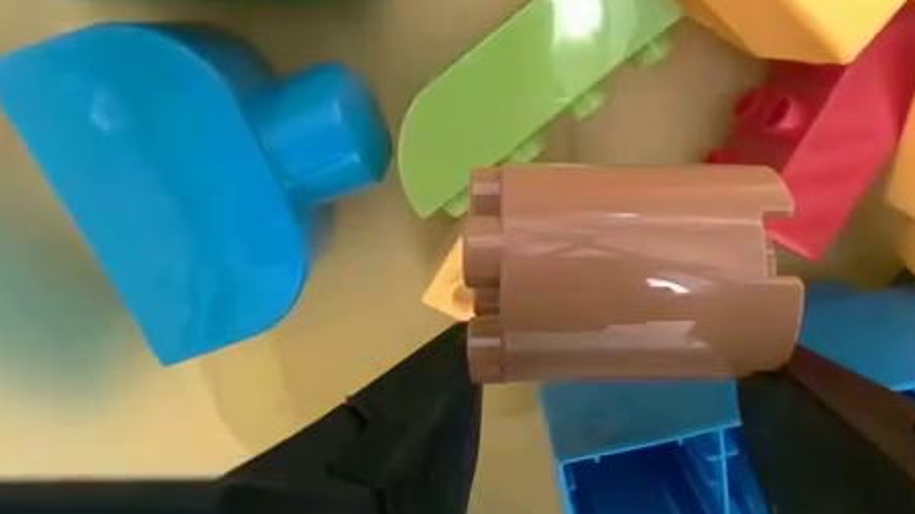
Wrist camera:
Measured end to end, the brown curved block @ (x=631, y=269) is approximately 40 millimeters.
